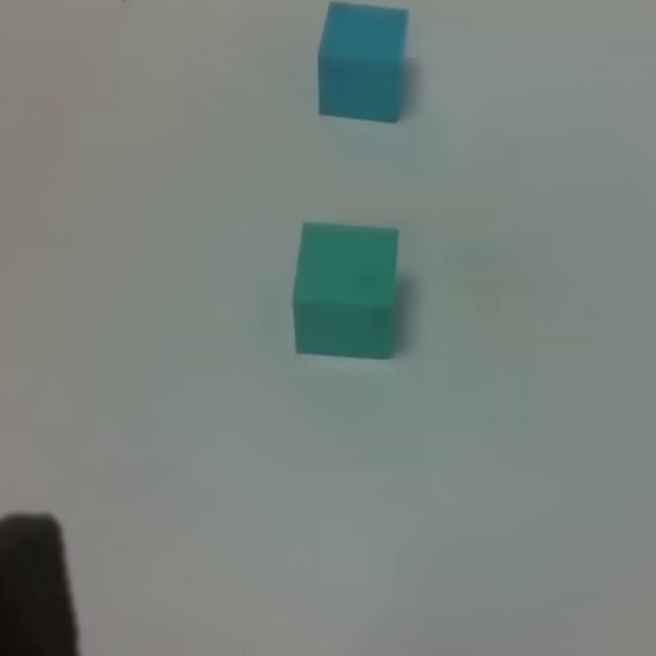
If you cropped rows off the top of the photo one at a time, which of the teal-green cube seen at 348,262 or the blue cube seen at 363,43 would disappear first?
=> the blue cube
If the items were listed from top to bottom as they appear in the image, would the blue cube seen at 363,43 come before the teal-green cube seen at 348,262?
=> yes
